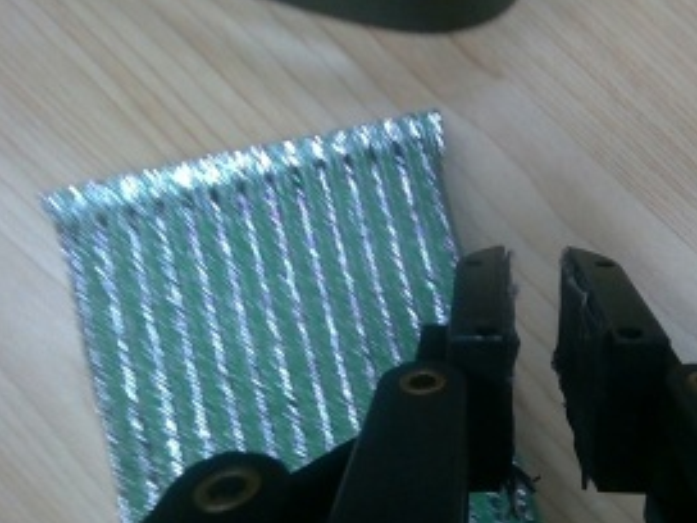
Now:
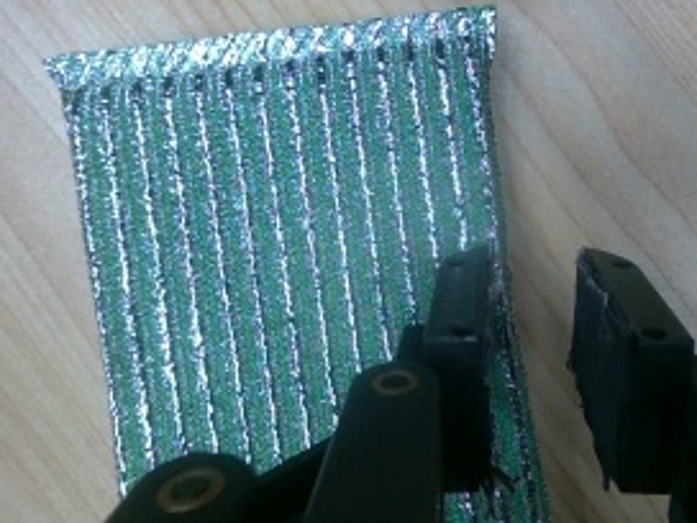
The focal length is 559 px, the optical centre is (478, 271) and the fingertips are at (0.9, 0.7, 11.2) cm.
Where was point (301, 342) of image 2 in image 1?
[302, 422]
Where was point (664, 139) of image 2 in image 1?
[591, 204]
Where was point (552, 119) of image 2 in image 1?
[496, 198]
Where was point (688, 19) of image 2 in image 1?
[592, 107]
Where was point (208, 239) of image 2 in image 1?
[207, 339]
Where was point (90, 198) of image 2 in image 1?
[91, 315]
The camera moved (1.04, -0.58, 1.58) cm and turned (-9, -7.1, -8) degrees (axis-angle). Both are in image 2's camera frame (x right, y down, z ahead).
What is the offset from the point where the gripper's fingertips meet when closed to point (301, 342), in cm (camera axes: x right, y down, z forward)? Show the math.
Match in image 1: (302, 422)
Lens distortion: small
With the camera's turn undone = (302, 422) rotated by (9, 7.1, 8) degrees = (367, 308)
Disparity in x = 367 - 301 = 66 px
Pixels from centre = 367 - 478 = -111 px
Depth = (focal length · move right - pixels from centre · move ahead) / disparity = (559 · 1.04 - (-111) · 1.58) / 66 = (581.36 - (-175.38)) / 66 = 756.74 / 66 = 11.5 cm
Right of the camera = (x - centre x) · depth / focal length = (301 - 478) · 11.5 / 559 = -3.6 cm
Down from the camera = (y - centre y) · depth / focal length = (342 - 271) · 11.5 / 559 = 1.5 cm
From the fingertips = (right, down, depth) - fingertips = (-3.6, 1.5, 11.5) - (0.9, 0.7, 11.2) = (-4.5, 0.8, 0.3) cm
If I closed now, would that point be between the fingertips? maybe
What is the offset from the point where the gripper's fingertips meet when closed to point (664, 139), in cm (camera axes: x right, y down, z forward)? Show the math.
Match in image 1: (591, 204)
Lens distortion: small
With the camera's turn undone = (591, 204) rotated by (9, 7.1, 8) degrees = (685, 131)
Disparity in x = 685 - 664 = 21 px
Pixels from centre = 685 - 478 = 207 px
Depth = (focal length · move right - pixels from centre · move ahead) / disparity = (559 · 1.04 - 207 · 1.58) / 21 = (581.36 - 327.06) / 21 = 254.3 / 21 = 12.1 cm
Right of the camera = (x - centre x) · depth / focal length = (664 - 478) · 12.1 / 559 = 4.0 cm
Down from the camera = (y - centre y) · depth / focal length = (139 - 271) · 12.1 / 559 = -2.9 cm
From the fingertips = (right, down, depth) - fingertips = (4.0, -2.9, 12.1) - (0.9, 0.7, 11.2) = (3.1, -3.6, 0.9) cm
If I closed now, would that point be between the fingertips? no
